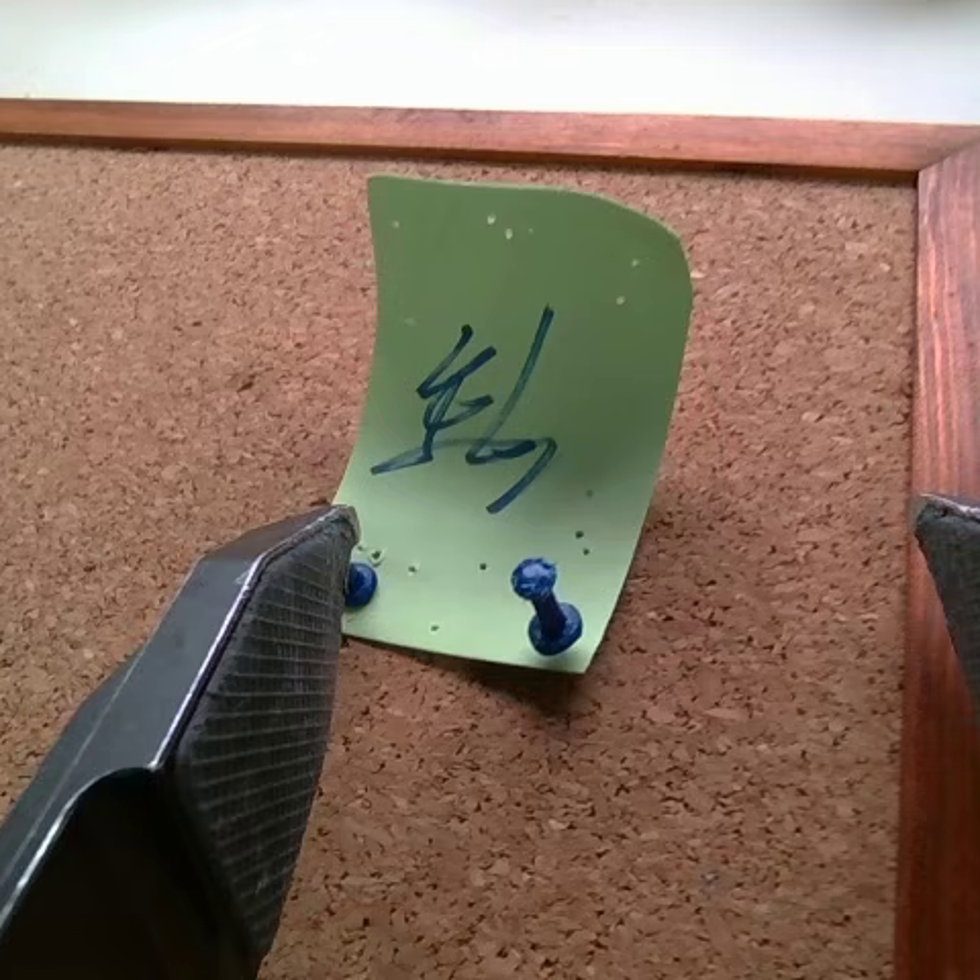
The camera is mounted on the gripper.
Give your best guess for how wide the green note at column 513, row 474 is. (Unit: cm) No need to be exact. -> Probably around 5 cm.
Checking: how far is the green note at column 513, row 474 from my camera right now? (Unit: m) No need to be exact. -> About 0.13 m.
